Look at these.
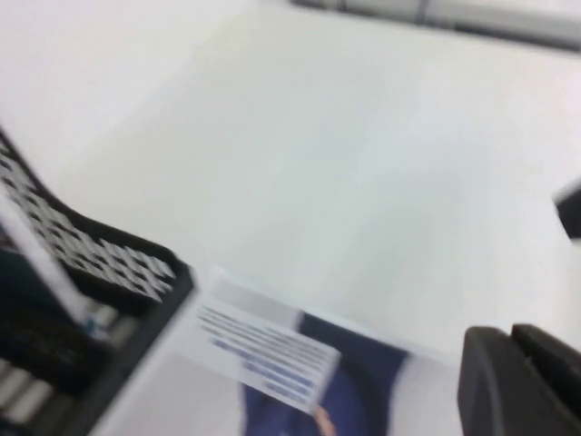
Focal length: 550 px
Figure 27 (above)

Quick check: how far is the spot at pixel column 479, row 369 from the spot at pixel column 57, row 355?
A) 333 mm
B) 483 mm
A) 333 mm
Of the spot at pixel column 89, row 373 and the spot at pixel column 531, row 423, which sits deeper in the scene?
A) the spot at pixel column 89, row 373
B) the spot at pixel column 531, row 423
A) the spot at pixel column 89, row 373
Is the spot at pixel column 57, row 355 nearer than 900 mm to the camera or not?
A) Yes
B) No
A) Yes
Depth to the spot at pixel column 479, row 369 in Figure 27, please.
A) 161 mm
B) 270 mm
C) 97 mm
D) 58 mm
C) 97 mm
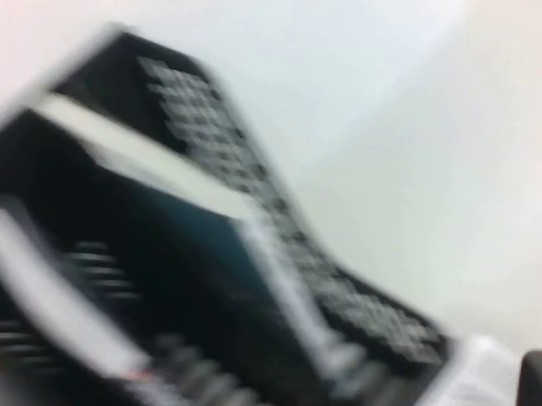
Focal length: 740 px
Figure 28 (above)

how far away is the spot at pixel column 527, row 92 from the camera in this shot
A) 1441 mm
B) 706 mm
B) 706 mm
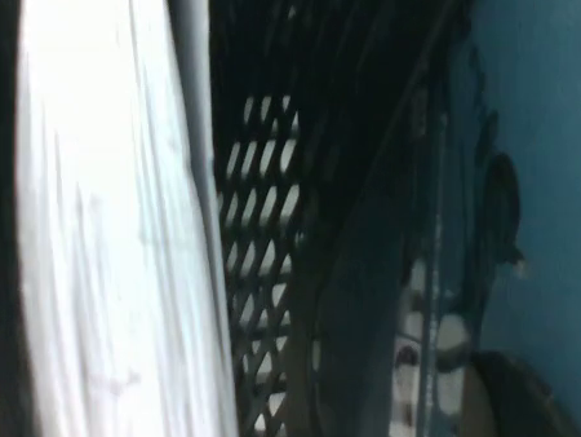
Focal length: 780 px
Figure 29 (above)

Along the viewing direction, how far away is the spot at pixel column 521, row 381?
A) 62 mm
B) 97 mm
B) 97 mm
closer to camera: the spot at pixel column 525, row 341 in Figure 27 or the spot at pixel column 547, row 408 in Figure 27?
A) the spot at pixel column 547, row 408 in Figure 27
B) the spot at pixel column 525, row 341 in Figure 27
A) the spot at pixel column 547, row 408 in Figure 27
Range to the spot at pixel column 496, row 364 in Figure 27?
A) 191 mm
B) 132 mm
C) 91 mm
C) 91 mm
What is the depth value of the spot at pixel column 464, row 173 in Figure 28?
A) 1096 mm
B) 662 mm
B) 662 mm
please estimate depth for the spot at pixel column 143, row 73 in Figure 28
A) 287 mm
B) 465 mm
B) 465 mm
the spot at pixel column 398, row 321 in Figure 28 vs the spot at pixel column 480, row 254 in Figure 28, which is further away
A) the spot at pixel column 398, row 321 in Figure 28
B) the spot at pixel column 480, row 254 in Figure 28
B) the spot at pixel column 480, row 254 in Figure 28
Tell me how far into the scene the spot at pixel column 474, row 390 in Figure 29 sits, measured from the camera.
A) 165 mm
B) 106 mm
B) 106 mm
